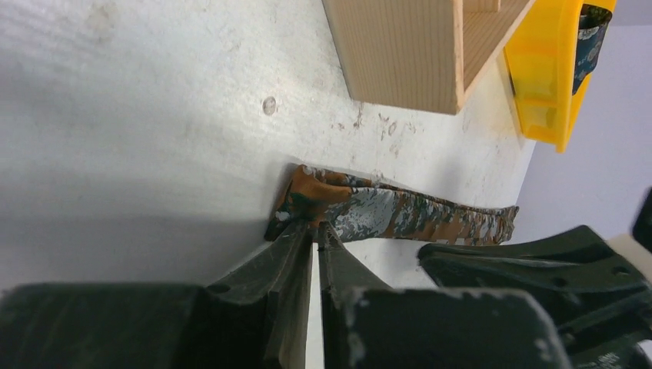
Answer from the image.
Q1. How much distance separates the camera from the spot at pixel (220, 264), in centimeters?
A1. Close to 12.9 centimeters.

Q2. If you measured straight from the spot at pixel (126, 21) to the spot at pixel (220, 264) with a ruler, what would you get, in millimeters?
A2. That's roughly 86 millimeters.

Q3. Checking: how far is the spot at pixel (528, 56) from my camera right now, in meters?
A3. About 0.323 meters from the camera.

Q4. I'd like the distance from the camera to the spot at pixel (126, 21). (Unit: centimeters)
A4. Approximately 8.3 centimeters.

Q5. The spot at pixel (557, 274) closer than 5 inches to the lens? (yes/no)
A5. No

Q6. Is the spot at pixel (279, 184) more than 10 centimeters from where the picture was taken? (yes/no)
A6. Yes

